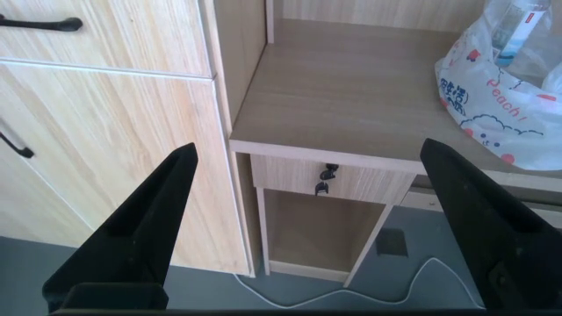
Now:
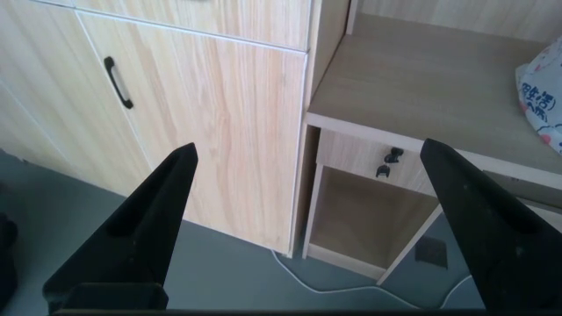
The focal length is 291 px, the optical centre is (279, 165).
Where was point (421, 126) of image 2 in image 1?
[351, 138]
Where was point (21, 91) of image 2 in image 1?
out of view
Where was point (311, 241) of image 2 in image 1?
[270, 258]
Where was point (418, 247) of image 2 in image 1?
[378, 241]
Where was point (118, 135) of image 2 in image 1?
[29, 185]
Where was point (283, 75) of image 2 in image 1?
[193, 105]
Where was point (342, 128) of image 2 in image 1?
[271, 151]
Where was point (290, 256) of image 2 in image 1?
[253, 276]
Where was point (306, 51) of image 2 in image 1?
[211, 77]
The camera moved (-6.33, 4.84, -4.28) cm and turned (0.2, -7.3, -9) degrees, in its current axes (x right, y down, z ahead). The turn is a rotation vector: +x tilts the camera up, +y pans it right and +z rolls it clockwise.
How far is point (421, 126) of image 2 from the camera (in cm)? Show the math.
In image 1: (351, 138)
Lens distortion: small
Corrected for the turn = (351, 138) rotated by (-0.2, 7.3, 9) degrees = (395, 153)
Disparity in y = 153 − 126 = 27 px
Pixels from centre = 153 − 165 = -12 px
Depth = (focal length × move down − pixels from centre × move ahead) ÷ disparity = (291 × 4.84 − (-12) × (-4.28)) ÷ 27 = (1408.44 − 51.36) ÷ 27 = 1357.08 ÷ 27 = 50.3 cm
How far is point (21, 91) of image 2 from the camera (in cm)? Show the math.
In image 1: out of view, so can't triangulate
Depth ≈ 90.2 cm
